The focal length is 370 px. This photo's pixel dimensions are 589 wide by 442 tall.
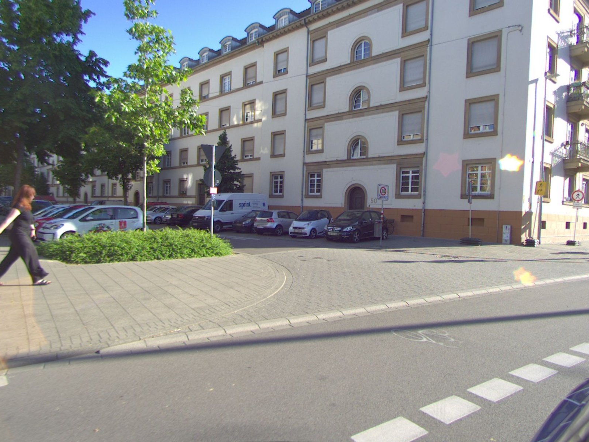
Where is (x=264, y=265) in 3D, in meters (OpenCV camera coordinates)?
(-0.81, 1.14, 9.84)

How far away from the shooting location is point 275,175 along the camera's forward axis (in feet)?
99.4

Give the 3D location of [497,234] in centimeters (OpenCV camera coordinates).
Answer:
(1033, 68, 1903)

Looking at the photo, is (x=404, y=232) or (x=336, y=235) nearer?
(x=336, y=235)

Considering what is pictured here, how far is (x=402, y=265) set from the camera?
10746 millimetres

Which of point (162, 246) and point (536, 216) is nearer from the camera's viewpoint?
point (162, 246)

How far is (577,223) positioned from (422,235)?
10488mm

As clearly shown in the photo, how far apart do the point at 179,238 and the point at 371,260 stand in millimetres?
5905

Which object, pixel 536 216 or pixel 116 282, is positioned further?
pixel 536 216

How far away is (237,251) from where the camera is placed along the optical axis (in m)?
12.5

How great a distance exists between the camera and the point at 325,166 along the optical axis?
85.8ft

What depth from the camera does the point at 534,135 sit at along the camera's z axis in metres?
18.6

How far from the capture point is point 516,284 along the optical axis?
8501 millimetres

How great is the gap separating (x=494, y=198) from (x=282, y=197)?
1502cm

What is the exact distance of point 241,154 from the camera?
3273 cm

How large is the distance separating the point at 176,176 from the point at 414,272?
1381 inches

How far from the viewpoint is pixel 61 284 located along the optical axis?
21.3 ft

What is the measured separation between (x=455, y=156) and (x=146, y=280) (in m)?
18.3

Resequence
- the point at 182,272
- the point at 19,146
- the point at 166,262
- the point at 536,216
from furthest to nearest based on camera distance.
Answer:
the point at 536,216 > the point at 19,146 > the point at 166,262 > the point at 182,272

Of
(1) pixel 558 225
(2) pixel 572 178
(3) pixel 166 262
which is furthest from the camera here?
(2) pixel 572 178

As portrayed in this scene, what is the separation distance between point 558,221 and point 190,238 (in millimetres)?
20813

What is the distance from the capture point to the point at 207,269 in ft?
28.6

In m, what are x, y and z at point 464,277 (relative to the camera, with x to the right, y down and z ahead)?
(4.07, 1.32, 8.95)
